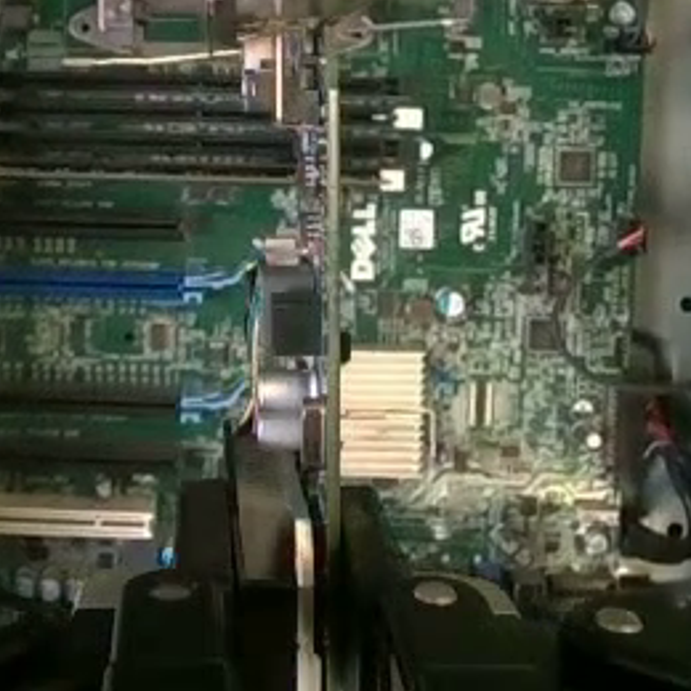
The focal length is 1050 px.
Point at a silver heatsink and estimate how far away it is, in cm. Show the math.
Pixel: (386, 410)
Endpoints: (384, 352), (384, 479)
Size in the image = 479 - 352 = 127 px
Actual size ≈ 4.4 cm
Distance = focal length · actual size / size in the image = 1050 · 4.4 / 127 = 36.4 cm
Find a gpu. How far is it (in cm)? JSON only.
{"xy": [309, 615], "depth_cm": 12.4}
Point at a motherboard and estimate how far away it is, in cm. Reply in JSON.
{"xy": [522, 216], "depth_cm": 35.3}
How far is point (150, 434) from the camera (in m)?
0.36
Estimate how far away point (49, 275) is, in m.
0.36
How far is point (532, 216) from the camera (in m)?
0.35
